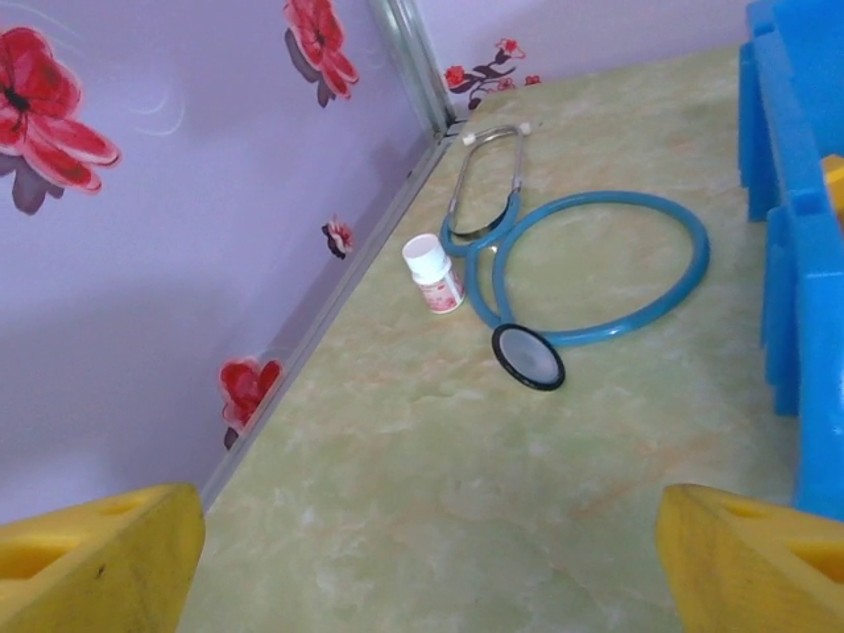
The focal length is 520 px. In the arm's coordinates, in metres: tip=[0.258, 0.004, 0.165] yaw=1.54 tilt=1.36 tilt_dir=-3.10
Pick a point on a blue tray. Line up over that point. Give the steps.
Blue tray: at (810, 313)
Going straight down, the gripper lands: below the image
Error right in the image ~ 0.098 m
Error up in the image ~ 0.061 m
Image right, in the arm's axes = (cos(yaw), sin(yaw)) = (cos(1.54), sin(1.54)) = (0.031, 1.000)
Image up, in the arm's axes = (-sin(yaw), cos(yaw)) = (-1.000, 0.031)
Move = error right * image right + error up * image up = 0.098 * (0.031, 1.000) + 0.061 * (-1.000, 0.031) = (-0.058, 0.100) m
Target = tip + move = (0.258, 0.004) + (-0.058, 0.100) = (0.200, 0.104) m
Distance to move = sqrt((-0.058)**2 + 0.100**2) = 0.116 m
Lined up already (within 0.02 m)? 0.116 >= 0.02, so no
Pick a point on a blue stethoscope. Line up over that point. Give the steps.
Blue stethoscope: at (525, 352)
Going straight down, the gripper lands: below the image
Error right in the image ~ 0.007 m
Error up in the image ~ 0.150 m
Image right, in the arm's axes = (cos(yaw), sin(yaw)) = (cos(1.54), sin(1.54)) = (0.031, 1.000)
Image up, in the arm's axes = (-sin(yaw), cos(yaw)) = (-1.000, 0.031)
Move = error right * image right + error up * image up = 0.007 * (0.031, 1.000) + 0.150 * (-1.000, 0.031) = (-0.150, 0.012) m
Target = tip + move = (0.258, 0.004) + (-0.150, 0.012) = (0.108, 0.016) m
Distance to move = sqrt((-0.150)**2 + 0.012**2) = 0.150 m
Lined up already (within 0.02 m)? 0.150 >= 0.02, so no
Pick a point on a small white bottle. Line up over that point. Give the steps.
Small white bottle: at (423, 253)
Going straight down, the gripper lands: below the image
Error right in the image ~ -0.041 m
Error up in the image ~ 0.224 m
Image right, in the arm's axes = (cos(yaw), sin(yaw)) = (cos(1.54), sin(1.54)) = (0.031, 1.000)
Image up, in the arm's axes = (-sin(yaw), cos(yaw)) = (-1.000, 0.031)
Move = error right * image right + error up * image up = -0.041 * (0.031, 1.000) + 0.224 * (-1.000, 0.031) = (-0.225, -0.034) m
Target = tip + move = (0.258, 0.004) + (-0.225, -0.034) = (0.033, -0.030) m
Distance to move = sqrt((-0.225)**2 + (-0.034)**2) = 0.228 m
Lined up already (within 0.02 m)? 0.228 >= 0.02, so no
